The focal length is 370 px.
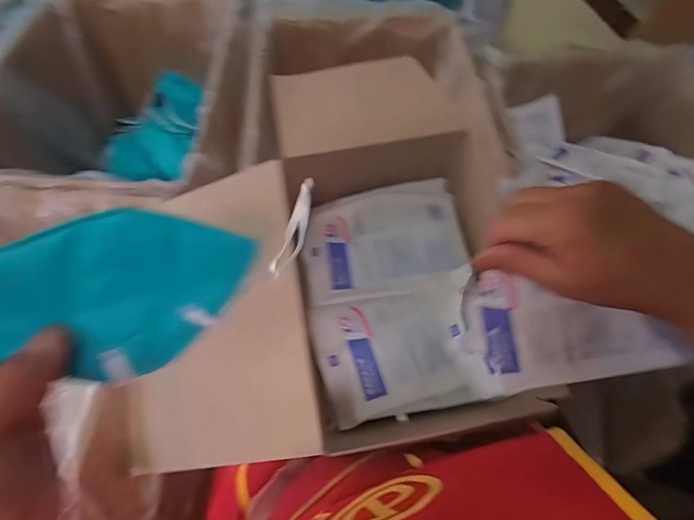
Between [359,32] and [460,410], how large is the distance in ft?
2.81

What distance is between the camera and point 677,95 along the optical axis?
798 mm

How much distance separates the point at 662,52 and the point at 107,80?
1.35 m

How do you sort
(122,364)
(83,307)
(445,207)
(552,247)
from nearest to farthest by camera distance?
(83,307) < (122,364) < (552,247) < (445,207)

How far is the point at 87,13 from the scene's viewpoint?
883 mm

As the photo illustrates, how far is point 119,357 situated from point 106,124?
104.8cm

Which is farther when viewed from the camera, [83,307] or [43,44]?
[43,44]

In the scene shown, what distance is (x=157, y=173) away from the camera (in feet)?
2.86

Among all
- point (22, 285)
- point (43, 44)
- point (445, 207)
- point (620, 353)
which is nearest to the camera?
point (22, 285)

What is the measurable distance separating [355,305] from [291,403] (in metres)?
0.12

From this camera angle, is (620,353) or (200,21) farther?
(200,21)

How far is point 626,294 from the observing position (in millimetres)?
224

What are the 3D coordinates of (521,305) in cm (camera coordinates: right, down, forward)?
(13.5, 3.5, 28.7)

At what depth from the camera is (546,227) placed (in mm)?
234

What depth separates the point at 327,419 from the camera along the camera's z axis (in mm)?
374

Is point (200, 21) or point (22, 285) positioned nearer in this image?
point (22, 285)

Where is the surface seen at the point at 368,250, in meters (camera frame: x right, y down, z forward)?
(0.026, -0.011, 0.429)

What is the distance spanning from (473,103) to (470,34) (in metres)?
1.05

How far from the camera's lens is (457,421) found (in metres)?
0.35

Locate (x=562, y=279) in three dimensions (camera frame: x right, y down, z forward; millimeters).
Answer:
(140, 13, 239)

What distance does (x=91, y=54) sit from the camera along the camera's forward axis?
3.094 ft

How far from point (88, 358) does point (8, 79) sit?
794 millimetres

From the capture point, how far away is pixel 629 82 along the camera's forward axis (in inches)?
34.63
